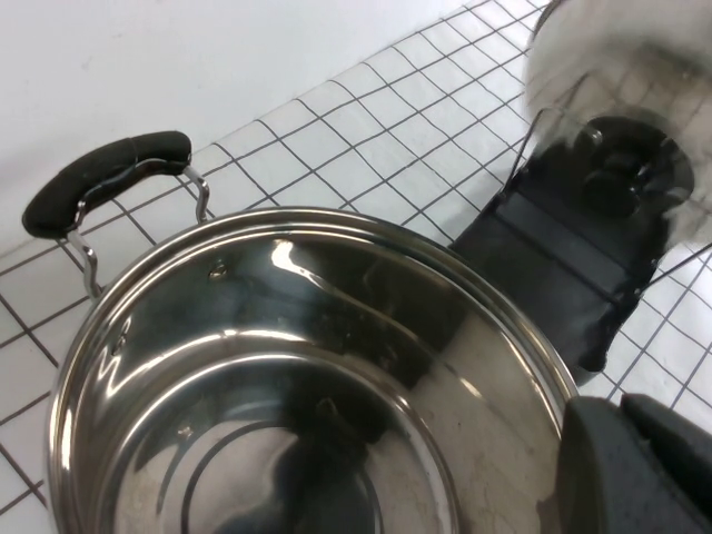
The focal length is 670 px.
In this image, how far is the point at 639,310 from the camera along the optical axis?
1.733 ft

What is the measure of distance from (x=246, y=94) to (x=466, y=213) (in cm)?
19.9

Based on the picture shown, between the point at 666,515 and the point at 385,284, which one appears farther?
the point at 385,284

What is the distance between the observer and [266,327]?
376mm

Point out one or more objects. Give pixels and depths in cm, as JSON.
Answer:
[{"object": "tray", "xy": [555, 261], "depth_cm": 53.0}]

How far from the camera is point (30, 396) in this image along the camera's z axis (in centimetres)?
37.3

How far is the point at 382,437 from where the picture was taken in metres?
0.387

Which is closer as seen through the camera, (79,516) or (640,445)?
(640,445)

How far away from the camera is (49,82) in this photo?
0.371m

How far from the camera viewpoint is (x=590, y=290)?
1.709ft

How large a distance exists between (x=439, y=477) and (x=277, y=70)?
331 mm

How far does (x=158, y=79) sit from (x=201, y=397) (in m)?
0.207

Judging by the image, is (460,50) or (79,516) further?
(460,50)

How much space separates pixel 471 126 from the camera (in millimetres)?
623

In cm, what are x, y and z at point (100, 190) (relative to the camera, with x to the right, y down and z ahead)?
(-10.1, -3.5, 27.3)

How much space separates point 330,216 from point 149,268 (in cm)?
9.1

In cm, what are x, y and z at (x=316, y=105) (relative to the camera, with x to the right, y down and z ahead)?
(-3.0, -14.7, 57.9)

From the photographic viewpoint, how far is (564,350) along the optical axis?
480mm
